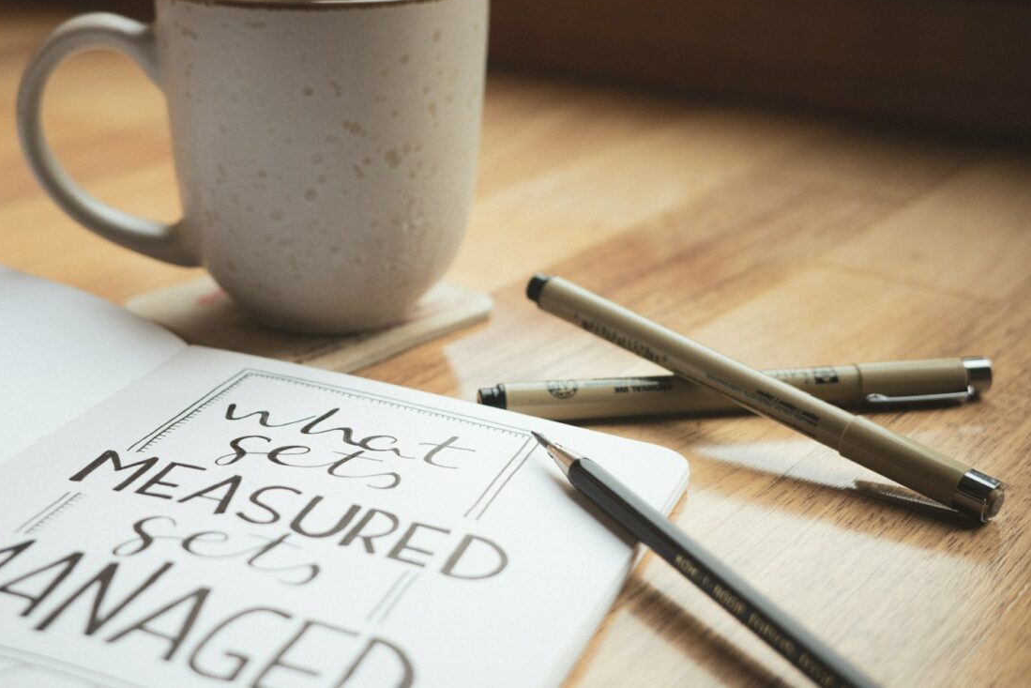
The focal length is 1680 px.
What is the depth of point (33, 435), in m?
0.383
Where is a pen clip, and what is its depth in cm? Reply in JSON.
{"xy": [924, 398], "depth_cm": 41.7}
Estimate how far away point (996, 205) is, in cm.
55.8
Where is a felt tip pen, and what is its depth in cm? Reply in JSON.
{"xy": [705, 402], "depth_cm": 41.5}
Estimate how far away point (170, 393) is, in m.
0.404
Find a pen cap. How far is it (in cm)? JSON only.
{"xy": [926, 376], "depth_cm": 41.6}
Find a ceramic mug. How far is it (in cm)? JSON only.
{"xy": [300, 125], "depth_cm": 41.4}
